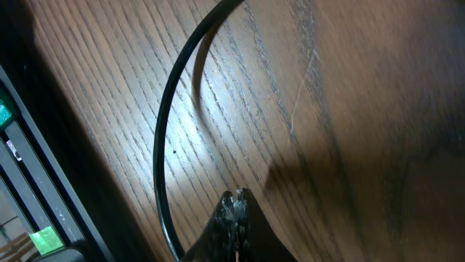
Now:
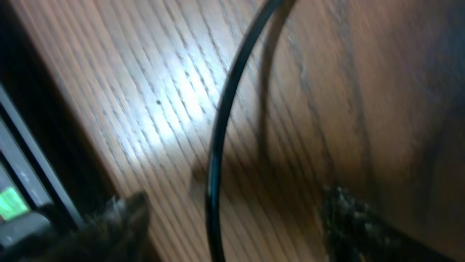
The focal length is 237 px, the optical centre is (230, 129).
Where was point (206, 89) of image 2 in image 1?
[214, 141]
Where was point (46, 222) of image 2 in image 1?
[81, 256]
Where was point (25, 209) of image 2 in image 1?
[61, 245]
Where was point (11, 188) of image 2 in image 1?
[49, 226]
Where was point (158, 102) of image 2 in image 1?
[174, 151]
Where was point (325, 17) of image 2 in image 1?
[306, 87]
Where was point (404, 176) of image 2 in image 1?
[379, 209]
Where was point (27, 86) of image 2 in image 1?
[64, 140]
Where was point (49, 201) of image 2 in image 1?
[82, 237]
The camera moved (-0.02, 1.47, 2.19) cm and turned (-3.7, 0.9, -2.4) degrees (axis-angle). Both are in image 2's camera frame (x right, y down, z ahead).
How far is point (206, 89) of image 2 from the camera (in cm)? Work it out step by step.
In image 1: (214, 141)
Lens distortion: small
Without the rotation = (214, 141) rotated by (3.7, -0.9, 2.4) degrees = (210, 125)
Parallax in y = 125 - 89 = 36 px
Pixels from centre = 125 - 129 = -4 px
Depth = (focal length · move down - pixels from centre · move ahead) / parallax = (237 · 1.47 - (-4) · 2.19) / 36 = (348.39 - (-8.76)) / 36 = 357.15 / 36 = 9.9 cm
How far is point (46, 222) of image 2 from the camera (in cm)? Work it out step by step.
In image 1: (81, 256)
Lens distortion: small
Without the rotation = (81, 256) rotated by (3.7, -0.9, 2.4) degrees = (76, 232)
Parallax in x = 76 - 46 = 30 px
Pixels from centre = 76 - 230 = -154 px
Depth = (focal length · move right - pixels from centre · move ahead) / parallax = (237 · (-0.02) - (-154) · 2.19) / 30 = (-4.74 - (-337.26)) / 30 = 332.52 / 30 = 11.1 cm
